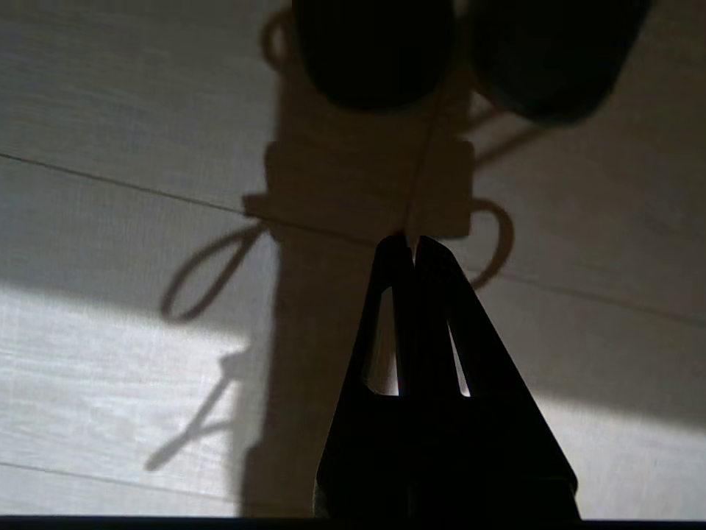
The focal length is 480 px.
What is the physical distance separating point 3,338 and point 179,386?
0.102 metres

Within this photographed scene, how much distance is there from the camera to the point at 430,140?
0.871ft

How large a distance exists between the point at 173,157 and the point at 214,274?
68 millimetres

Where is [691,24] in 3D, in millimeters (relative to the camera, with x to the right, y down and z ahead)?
(191, -135, 255)

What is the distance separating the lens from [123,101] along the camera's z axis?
0.253 meters

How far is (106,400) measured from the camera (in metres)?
0.297

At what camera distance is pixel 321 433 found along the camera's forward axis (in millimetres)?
311

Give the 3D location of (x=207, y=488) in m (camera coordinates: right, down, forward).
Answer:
(-0.096, 0.148, 0.318)

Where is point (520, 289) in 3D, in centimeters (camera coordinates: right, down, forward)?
(10.5, 1.5, 29.2)

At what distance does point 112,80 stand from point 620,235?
0.303 metres

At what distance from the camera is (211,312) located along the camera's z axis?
286mm

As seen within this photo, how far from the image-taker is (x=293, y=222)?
0.274 meters

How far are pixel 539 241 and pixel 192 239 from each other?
0.673 feet

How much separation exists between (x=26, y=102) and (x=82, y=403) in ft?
0.573

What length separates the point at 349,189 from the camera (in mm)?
271

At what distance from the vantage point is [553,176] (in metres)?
0.274

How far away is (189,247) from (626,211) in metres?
0.262

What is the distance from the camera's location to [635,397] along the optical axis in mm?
317
